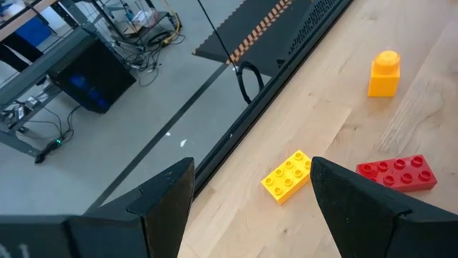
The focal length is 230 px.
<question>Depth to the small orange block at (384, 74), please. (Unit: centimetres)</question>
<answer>28.5</answer>
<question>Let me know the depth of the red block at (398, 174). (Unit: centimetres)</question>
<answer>23.7</answer>
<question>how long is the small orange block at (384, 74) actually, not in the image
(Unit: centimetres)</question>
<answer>6.1</answer>
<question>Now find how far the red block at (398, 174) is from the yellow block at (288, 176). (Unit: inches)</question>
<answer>4.5</answer>
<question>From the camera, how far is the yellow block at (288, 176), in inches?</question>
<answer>10.9</answer>
